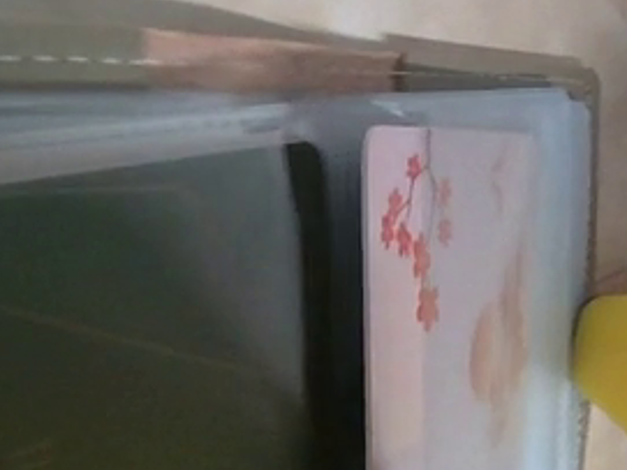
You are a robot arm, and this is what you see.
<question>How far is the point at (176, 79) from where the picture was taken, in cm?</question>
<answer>About 9.2 cm.</answer>
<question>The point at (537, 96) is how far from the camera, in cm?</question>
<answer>About 14.2 cm.</answer>
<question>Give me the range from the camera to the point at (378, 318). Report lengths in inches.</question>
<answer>About 3.7 in.</answer>
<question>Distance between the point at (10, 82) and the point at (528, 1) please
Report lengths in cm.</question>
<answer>About 9.0 cm.</answer>
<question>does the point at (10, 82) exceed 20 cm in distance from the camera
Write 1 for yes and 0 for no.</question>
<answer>0</answer>
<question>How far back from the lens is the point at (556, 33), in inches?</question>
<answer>About 5.9 in.</answer>
